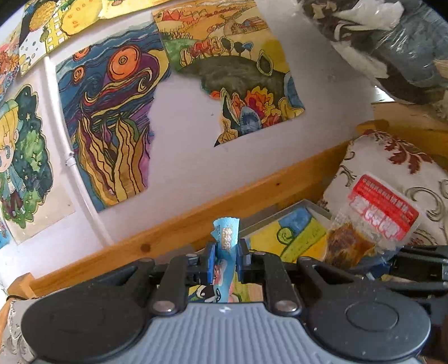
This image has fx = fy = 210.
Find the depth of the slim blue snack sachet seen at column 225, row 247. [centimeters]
13.7 cm.

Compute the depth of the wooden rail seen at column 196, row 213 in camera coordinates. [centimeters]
37.9 cm.

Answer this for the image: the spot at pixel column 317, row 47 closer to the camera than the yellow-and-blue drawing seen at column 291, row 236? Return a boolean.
False

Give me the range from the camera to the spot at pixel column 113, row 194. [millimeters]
398 mm.

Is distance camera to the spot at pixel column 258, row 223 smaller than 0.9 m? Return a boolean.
True

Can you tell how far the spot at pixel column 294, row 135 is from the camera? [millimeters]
475 mm.

